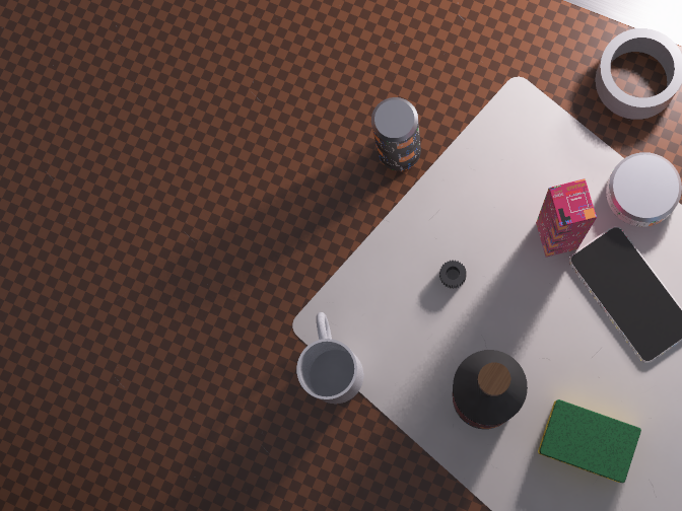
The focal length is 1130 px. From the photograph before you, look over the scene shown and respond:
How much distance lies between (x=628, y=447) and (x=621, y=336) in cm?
13.5

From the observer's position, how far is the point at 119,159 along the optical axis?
4.673 feet

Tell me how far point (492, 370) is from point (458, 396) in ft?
0.369

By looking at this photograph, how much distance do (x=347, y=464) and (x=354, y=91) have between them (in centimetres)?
46.0

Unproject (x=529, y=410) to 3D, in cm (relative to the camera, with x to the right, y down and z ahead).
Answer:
(22.2, 18.2, 131.9)

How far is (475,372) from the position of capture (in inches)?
43.55

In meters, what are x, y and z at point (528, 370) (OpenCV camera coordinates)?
(0.222, 0.136, 1.328)

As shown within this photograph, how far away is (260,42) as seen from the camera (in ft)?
4.708

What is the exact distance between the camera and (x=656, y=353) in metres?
1.309

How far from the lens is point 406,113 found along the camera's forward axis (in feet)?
4.136

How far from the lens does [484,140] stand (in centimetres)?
138.3

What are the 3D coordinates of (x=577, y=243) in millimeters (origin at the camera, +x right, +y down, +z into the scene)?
(277, -14, 1309)

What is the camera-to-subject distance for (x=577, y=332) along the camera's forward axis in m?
1.330

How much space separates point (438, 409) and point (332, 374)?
0.437 feet

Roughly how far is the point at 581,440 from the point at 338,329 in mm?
314

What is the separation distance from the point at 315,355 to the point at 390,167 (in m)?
0.248

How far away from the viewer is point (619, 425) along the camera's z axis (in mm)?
1275

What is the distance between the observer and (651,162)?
1.323 metres
